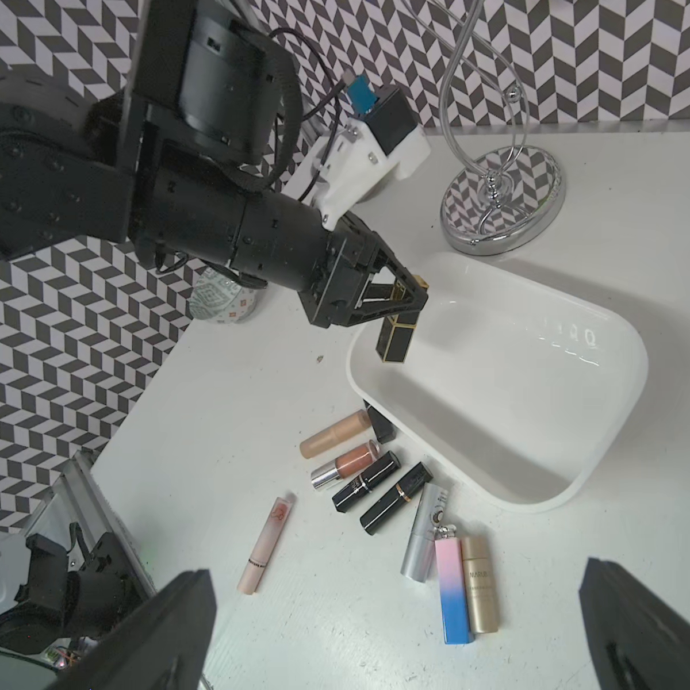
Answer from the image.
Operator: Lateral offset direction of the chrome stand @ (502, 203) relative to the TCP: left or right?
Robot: Right
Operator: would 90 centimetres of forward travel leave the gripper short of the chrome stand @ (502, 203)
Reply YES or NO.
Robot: NO
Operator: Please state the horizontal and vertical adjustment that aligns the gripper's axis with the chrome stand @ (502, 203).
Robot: Right: 15.0 centimetres and up: 4.0 centimetres
